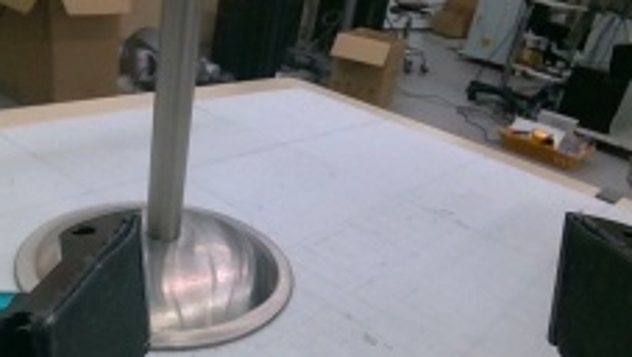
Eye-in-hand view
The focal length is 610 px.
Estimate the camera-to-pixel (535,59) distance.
14.9 ft.

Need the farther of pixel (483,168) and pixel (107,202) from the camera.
Pixel (483,168).

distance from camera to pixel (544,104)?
12.0 ft.

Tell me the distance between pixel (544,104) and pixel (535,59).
3.3 ft.

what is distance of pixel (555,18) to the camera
14.4 ft.

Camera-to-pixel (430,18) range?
16.4 ft.

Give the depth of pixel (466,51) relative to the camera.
16.1 ft.

